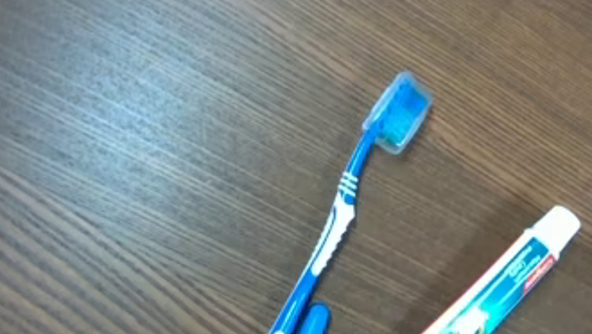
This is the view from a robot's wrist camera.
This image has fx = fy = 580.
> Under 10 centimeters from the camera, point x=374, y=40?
no
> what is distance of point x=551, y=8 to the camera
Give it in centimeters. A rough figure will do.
approx. 31 centimeters
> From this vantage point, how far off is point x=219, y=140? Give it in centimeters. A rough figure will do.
approx. 29 centimeters
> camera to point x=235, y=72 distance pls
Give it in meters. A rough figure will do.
approx. 0.30 meters
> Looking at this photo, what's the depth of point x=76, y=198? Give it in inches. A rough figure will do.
approx. 11 inches
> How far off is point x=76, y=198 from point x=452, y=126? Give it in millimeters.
approx. 187 millimeters
